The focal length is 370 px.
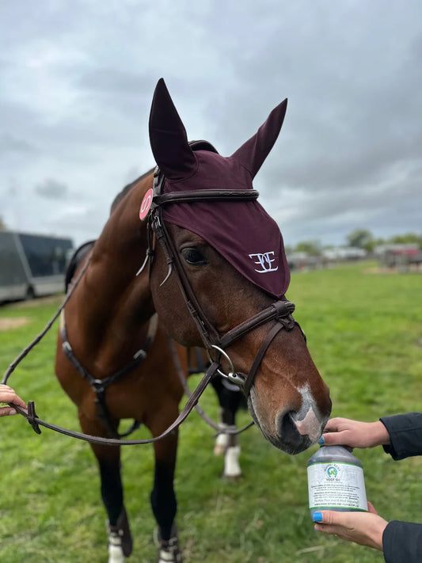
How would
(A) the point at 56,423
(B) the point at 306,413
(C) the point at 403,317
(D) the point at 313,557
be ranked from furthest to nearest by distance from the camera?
(C) the point at 403,317, (A) the point at 56,423, (D) the point at 313,557, (B) the point at 306,413

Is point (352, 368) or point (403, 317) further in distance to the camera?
point (403, 317)

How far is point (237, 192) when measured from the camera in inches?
63.0

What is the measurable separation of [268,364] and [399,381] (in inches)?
226

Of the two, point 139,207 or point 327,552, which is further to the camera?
point 327,552

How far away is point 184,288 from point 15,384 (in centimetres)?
641

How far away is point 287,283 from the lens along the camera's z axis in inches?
62.7

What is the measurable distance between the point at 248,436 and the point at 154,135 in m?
4.16

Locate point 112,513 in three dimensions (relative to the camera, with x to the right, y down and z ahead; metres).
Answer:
(-0.74, 1.74, 2.80)

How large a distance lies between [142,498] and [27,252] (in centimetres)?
1781

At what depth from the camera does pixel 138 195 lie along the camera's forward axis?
197 cm

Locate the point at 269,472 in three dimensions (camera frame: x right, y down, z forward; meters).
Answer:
(0.62, 2.01, 3.95)

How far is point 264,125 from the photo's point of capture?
195cm

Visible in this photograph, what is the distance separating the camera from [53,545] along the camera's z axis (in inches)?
122

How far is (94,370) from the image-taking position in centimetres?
237

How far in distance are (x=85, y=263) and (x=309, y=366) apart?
187 cm

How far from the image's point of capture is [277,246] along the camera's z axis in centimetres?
161

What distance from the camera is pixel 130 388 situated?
2.40m

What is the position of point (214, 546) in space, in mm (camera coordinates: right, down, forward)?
(26, 2163, 3055)

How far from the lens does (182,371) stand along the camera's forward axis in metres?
2.65

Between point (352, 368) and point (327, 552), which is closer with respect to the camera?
point (327, 552)

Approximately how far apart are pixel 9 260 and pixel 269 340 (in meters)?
18.9

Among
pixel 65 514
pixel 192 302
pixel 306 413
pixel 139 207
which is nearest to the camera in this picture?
pixel 306 413
